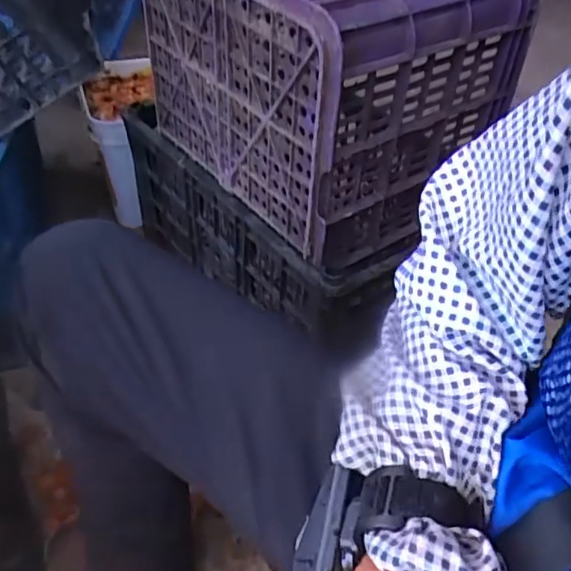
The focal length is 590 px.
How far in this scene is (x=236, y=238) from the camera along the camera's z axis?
774mm

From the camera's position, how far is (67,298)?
0.429m

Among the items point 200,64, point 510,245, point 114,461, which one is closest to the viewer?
point 510,245

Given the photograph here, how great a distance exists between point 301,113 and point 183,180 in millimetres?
306

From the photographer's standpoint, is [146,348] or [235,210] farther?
[235,210]

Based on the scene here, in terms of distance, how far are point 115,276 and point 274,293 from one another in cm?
36.7

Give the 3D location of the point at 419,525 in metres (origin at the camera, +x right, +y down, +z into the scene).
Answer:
(0.063, 0.113, 0.281)

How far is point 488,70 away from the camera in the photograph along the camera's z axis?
67.2 cm

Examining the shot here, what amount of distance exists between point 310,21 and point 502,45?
269mm

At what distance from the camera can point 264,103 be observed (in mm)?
620

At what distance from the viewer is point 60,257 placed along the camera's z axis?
44.2cm

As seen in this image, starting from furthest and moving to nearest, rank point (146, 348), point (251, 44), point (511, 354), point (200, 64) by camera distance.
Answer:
1. point (200, 64)
2. point (251, 44)
3. point (146, 348)
4. point (511, 354)

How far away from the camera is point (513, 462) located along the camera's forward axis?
0.299 meters

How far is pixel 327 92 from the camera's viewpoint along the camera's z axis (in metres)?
0.523

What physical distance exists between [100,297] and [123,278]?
0.067 ft

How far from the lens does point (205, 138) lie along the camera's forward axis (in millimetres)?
755

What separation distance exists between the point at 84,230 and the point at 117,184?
62.0 cm

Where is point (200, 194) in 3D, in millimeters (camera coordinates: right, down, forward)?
(-114, -124, 809)

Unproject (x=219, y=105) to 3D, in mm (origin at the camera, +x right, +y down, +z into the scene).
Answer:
(-77, -211, 695)

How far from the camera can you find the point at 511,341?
1.072 ft

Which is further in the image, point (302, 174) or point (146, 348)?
point (302, 174)

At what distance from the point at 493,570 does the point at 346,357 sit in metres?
0.207

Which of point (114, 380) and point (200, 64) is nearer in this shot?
point (114, 380)
